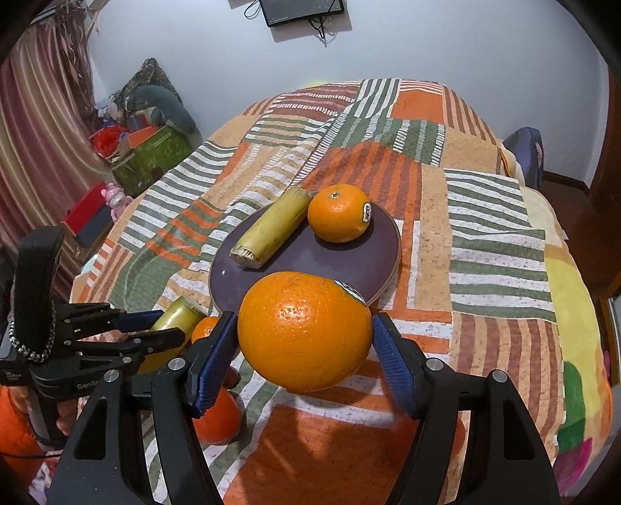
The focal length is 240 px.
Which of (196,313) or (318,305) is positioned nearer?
(318,305)

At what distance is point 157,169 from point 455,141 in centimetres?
124.0

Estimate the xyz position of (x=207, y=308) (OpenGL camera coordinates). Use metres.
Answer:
(-0.096, -0.051, -0.224)

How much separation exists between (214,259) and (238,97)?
1387mm

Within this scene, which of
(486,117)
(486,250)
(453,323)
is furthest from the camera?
(486,117)

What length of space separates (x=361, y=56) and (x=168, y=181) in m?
1.15

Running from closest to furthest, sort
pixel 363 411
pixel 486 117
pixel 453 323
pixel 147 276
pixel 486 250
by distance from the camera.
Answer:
pixel 363 411, pixel 453 323, pixel 486 250, pixel 147 276, pixel 486 117

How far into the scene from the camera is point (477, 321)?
148 millimetres

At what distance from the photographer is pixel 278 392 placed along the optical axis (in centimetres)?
15.7

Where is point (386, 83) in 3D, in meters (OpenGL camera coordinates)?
(0.226, 0.473, -0.497)

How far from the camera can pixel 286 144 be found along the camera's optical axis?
44.8 centimetres

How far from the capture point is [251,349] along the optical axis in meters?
0.10

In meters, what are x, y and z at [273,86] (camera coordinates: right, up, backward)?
(-0.169, 0.979, -1.109)

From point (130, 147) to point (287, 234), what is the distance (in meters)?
1.45

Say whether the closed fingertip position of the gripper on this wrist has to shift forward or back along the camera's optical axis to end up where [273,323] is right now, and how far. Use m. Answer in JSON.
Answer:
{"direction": "back", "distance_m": 0.036}

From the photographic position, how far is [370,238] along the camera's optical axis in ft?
0.76

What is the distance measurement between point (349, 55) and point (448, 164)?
3.397 feet

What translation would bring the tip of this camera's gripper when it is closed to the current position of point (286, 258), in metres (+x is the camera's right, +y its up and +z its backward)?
(-0.019, 0.036, -0.116)

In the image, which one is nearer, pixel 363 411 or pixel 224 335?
pixel 224 335

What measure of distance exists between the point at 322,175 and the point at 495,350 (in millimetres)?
300

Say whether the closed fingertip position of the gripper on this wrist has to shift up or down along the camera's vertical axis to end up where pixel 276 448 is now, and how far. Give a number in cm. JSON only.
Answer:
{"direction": "down", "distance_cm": 8.9}

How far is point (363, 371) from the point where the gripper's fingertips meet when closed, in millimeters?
65

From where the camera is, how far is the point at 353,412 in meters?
0.14

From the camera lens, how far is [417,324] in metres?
0.16

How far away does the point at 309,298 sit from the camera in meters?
0.10

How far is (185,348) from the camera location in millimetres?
193

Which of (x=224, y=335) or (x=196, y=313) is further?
(x=196, y=313)
